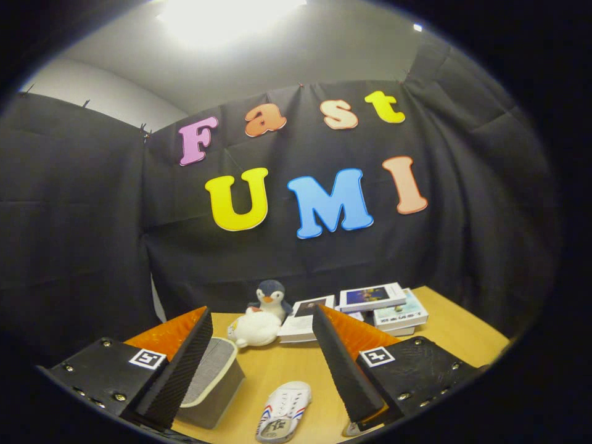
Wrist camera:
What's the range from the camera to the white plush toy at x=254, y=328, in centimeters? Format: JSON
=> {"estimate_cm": 53.2}
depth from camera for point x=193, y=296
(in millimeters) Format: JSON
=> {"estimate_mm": 971}
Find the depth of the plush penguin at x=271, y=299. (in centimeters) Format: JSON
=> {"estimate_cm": 66.7}
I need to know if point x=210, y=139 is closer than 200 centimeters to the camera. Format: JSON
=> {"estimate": true}
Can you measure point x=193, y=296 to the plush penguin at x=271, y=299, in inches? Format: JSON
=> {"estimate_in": 23.5}
